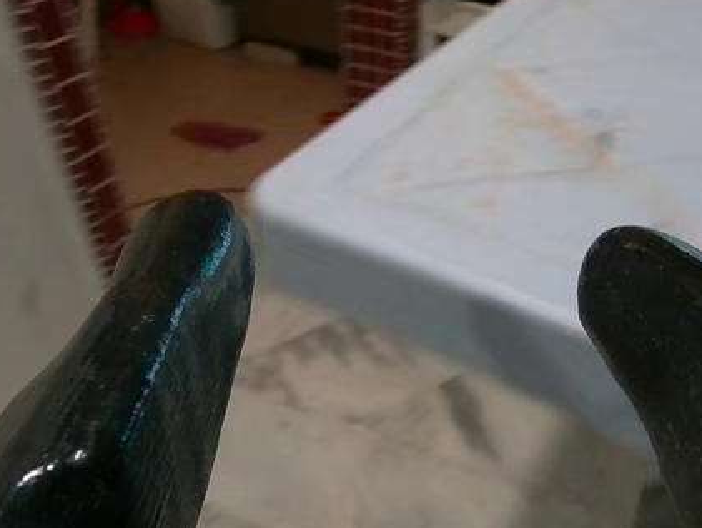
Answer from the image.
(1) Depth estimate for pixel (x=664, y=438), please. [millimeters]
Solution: 83 millimeters or so.
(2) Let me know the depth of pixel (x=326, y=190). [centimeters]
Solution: About 28.0 centimeters.
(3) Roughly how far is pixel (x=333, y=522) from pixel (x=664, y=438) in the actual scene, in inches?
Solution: I get 35.9 inches.
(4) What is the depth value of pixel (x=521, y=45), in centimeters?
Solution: It's roughly 39.6 centimeters from the lens.
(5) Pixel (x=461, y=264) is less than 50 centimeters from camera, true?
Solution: Yes
